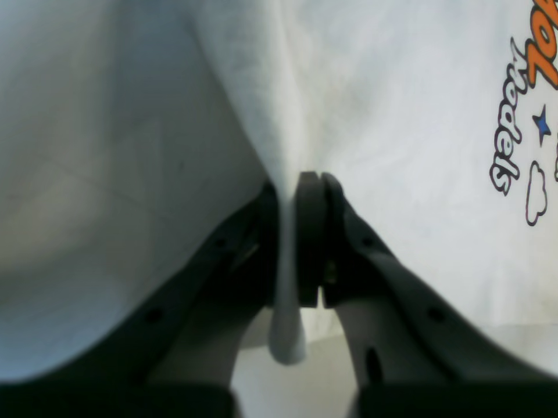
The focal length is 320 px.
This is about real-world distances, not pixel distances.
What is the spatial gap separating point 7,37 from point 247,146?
0.069 m

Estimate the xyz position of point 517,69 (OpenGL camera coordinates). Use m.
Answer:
(0.161, 0.094, -0.202)

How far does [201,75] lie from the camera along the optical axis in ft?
0.352

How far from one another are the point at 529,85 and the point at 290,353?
243mm

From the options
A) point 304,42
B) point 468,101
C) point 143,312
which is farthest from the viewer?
point 468,101

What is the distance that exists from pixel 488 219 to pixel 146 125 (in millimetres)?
196

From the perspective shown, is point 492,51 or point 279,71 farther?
point 492,51

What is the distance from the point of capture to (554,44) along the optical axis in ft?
0.771

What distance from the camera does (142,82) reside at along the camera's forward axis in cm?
10.1

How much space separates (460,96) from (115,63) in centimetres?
17.0

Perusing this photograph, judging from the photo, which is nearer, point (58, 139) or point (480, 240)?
point (58, 139)

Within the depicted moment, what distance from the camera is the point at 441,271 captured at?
16.7 centimetres

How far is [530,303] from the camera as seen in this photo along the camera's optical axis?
216 millimetres

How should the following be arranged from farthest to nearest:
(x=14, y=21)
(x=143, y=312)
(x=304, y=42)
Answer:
(x=304, y=42) → (x=14, y=21) → (x=143, y=312)

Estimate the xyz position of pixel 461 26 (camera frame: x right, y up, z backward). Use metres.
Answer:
(0.104, 0.103, -0.173)

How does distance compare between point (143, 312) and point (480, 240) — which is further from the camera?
point (480, 240)

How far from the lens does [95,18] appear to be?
0.095m

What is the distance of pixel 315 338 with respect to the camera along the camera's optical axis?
0.128 m

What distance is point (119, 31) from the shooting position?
0.098m

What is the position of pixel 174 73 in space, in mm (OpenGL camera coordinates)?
(-33, 44, -104)

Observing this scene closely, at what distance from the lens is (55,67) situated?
0.092 metres

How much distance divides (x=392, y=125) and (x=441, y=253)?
7.6 centimetres

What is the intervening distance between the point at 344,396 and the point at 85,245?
121 millimetres
